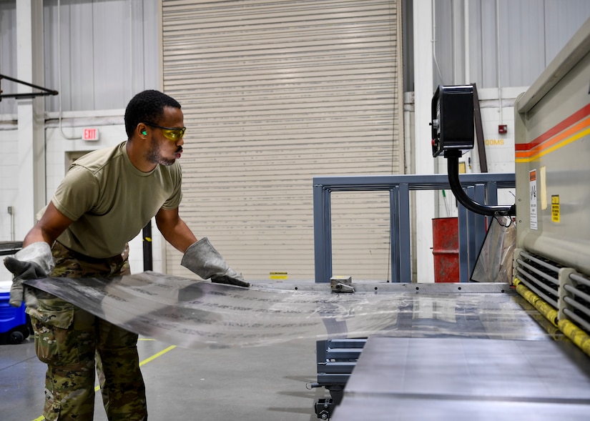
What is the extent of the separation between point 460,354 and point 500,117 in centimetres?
671

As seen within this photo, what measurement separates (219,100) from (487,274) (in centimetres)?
602

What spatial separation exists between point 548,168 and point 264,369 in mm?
3607

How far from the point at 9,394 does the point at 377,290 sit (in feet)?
11.2

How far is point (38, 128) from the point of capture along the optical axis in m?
8.72

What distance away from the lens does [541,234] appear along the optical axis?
212cm

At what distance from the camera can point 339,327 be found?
5.39ft

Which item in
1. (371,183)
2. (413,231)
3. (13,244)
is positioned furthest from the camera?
(413,231)

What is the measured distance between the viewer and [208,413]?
12.4 ft

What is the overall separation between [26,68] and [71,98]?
0.80 meters

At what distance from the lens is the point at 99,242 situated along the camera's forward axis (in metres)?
2.45

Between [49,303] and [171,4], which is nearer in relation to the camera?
[49,303]

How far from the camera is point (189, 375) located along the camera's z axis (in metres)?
4.77

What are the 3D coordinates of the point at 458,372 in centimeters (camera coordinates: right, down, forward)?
(36, 36, 115)

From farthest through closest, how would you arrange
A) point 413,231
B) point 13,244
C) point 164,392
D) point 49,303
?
point 413,231
point 13,244
point 164,392
point 49,303

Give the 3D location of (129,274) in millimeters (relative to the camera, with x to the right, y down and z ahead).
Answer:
(-823, 319, 2609)

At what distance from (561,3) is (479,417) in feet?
25.9

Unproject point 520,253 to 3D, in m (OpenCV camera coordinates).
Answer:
(1.01, 0.19, 2.36)

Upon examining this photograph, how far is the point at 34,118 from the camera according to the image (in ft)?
28.4

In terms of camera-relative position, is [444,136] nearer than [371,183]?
Yes

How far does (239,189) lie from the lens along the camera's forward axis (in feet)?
26.5

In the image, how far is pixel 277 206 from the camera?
796 centimetres

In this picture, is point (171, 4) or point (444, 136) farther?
point (171, 4)
